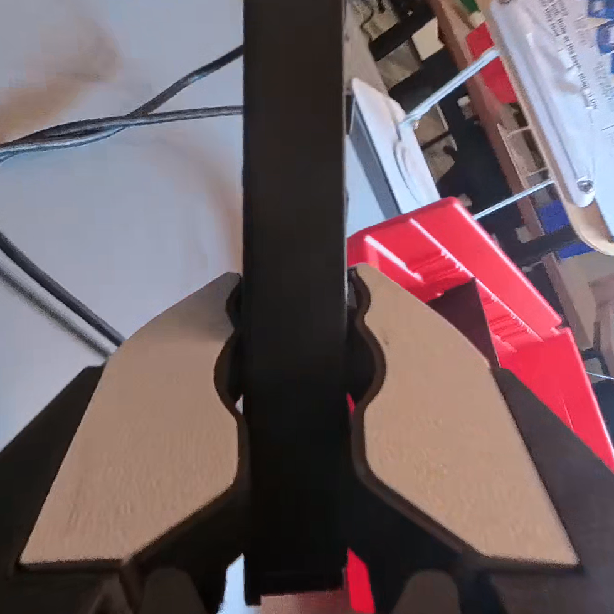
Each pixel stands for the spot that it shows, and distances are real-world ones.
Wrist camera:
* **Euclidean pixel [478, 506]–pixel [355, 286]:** 61 mm
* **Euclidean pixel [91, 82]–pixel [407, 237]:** 185 mm
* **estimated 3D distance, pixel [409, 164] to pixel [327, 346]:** 524 mm
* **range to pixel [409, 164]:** 581 mm
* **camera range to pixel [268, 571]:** 97 mm
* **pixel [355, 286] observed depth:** 120 mm
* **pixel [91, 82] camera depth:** 239 mm
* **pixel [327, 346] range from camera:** 99 mm
